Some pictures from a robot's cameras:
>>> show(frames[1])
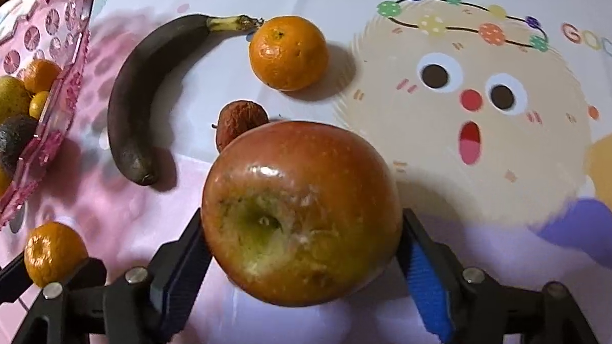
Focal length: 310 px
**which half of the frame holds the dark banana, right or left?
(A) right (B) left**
(B) left

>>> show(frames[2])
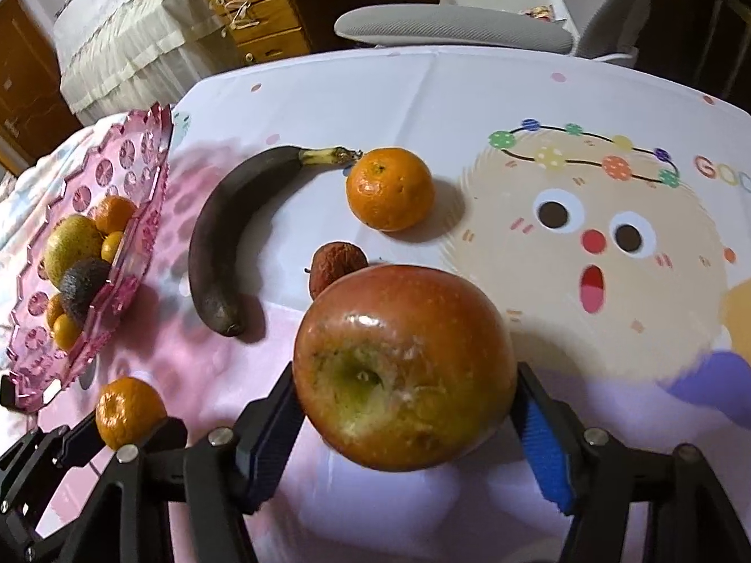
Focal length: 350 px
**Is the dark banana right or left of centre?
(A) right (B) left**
(B) left

